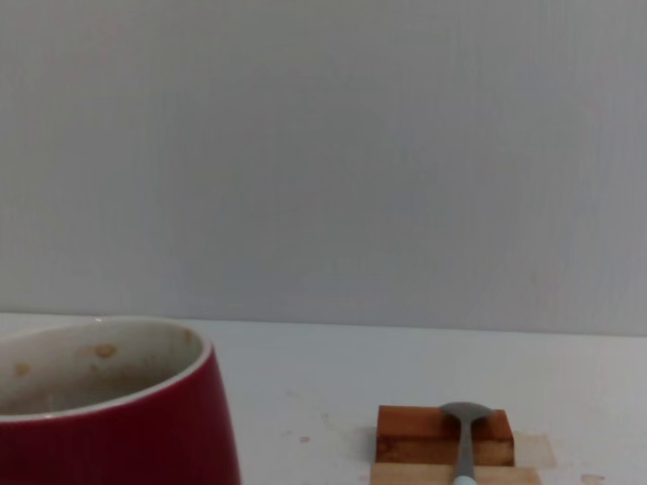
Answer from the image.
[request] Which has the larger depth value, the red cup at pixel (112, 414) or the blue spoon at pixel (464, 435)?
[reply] the blue spoon
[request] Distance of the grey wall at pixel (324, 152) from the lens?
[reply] 43.1 centimetres
